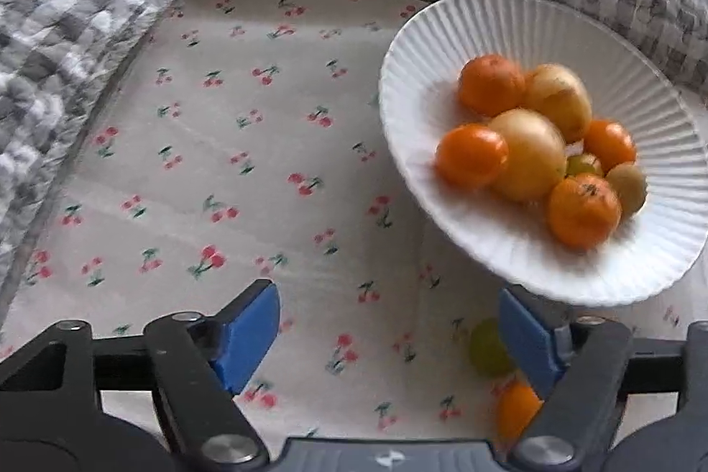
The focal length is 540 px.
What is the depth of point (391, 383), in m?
0.228
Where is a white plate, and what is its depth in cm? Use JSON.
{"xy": [650, 250], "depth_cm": 26.0}
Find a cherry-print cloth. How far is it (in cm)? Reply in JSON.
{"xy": [235, 160], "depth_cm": 27.2}
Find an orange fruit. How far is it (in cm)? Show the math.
Position in the image: (471, 160)
Edges: (440, 141), (501, 171)
Span in pixels = sqrt((501 - 440)**2 + (171 - 141)**2) = 68 px
Real span ~ 3.2 cm
Depth = focal length * real span / span in pixels = 540 * 3.2 / 68 = 25.4 cm
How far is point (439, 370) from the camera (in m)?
0.236
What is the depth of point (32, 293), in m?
0.205
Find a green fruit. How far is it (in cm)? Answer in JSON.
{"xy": [491, 361], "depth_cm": 23.0}
